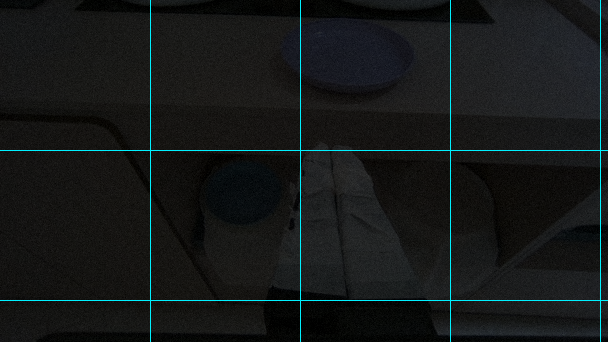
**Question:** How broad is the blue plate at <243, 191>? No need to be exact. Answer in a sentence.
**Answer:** For the blue plate at <243, 191>, the width is 203 mm.

